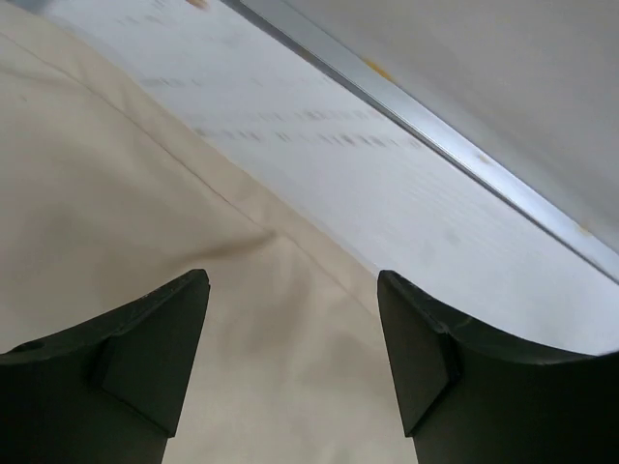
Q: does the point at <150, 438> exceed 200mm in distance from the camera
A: Nope.
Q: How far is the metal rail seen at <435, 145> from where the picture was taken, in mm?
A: Roughly 287mm from the viewpoint.
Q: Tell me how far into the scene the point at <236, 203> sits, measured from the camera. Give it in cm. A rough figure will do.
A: It's about 25cm away.
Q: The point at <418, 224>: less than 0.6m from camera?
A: Yep.
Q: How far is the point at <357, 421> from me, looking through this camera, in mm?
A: Maybe 236mm.
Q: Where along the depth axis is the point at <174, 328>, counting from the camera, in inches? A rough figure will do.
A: 4in, roughly.
